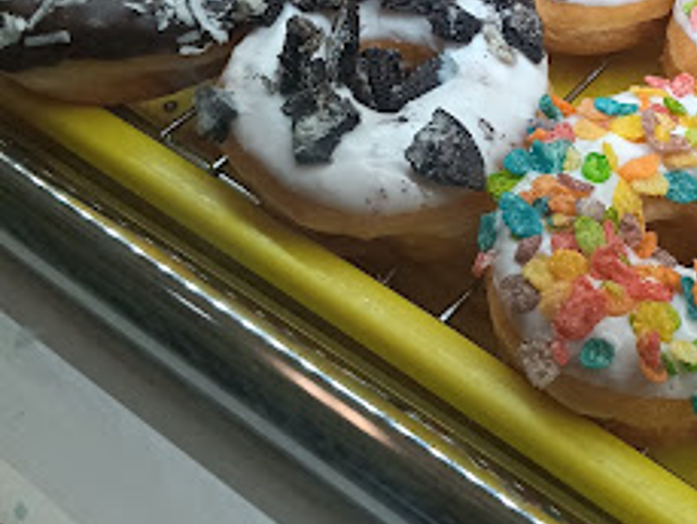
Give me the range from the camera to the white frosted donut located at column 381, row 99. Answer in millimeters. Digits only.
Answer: 566
